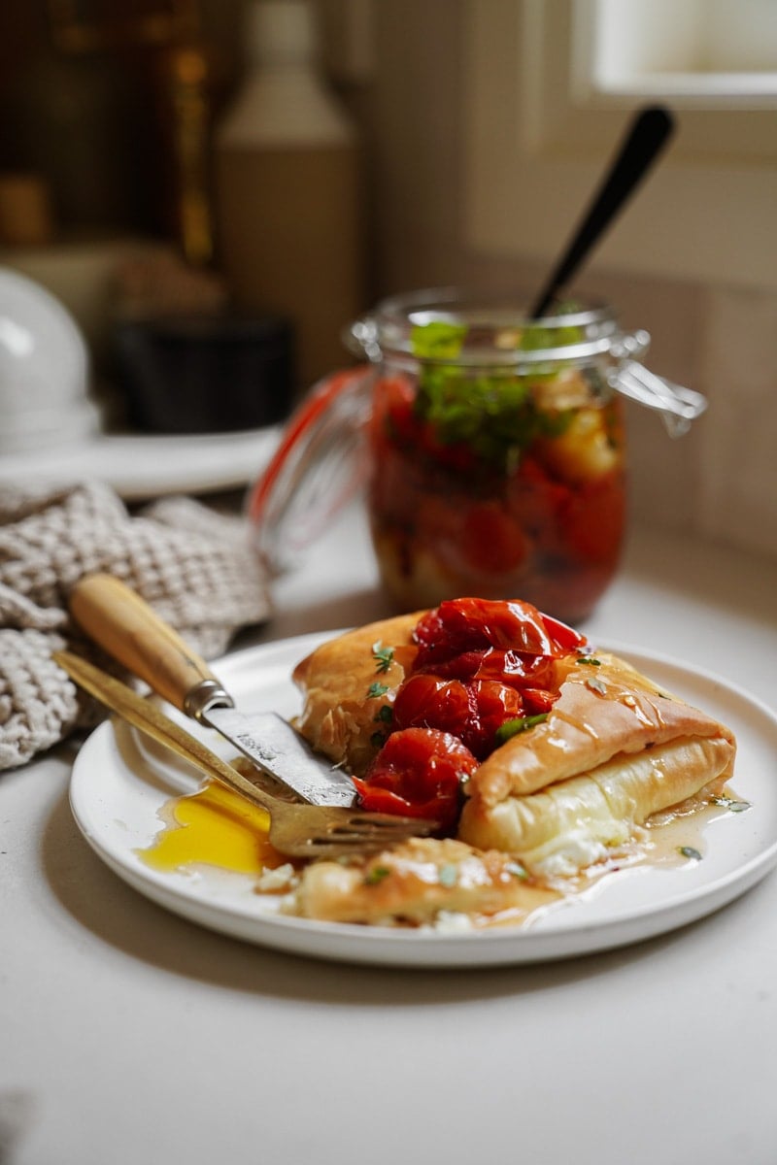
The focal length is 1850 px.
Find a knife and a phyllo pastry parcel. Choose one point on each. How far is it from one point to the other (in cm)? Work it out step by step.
Knife: pixel (200, 688), depth ≈ 67.0 cm
Phyllo pastry parcel: pixel (507, 735), depth ≈ 60.2 cm
Gap across the image ≈ 10.7 cm
Depth gap = 67.0 − 60.2 = 6.8 cm
Straight-line distance = √(gap across the image² + depth gap²) = √(10.7² + 6.8²) = 12.7 cm
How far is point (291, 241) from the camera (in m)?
1.112
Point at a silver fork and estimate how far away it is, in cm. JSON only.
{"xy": [284, 815], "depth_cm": 60.1}
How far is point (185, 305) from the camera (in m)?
1.078
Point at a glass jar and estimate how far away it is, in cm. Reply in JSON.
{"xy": [492, 445], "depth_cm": 73.5}
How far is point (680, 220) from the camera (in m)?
0.879
